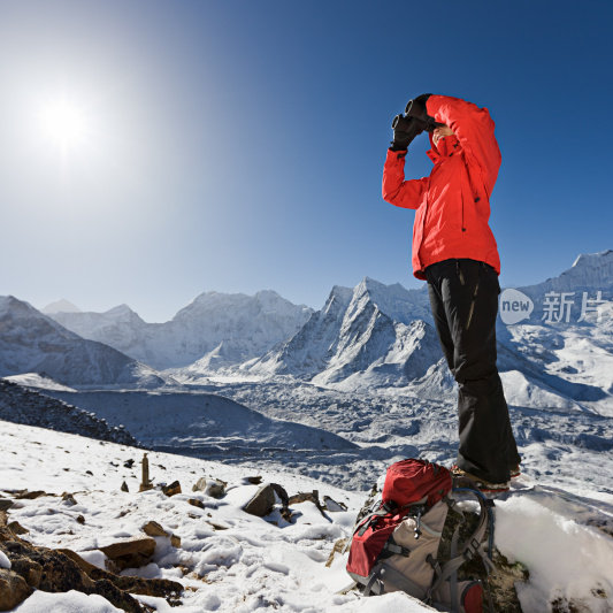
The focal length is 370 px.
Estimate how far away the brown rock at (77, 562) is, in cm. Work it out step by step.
Opposite edges: (57, 548), (92, 574)
Real size ≈ 35.0 cm
Apparent size = √((92 − 57)² + (574 − 548)²) = 44 px
Distance from the camera = focal length × real size / apparent size = 370 × 35.0 / 44 = 294.3 cm
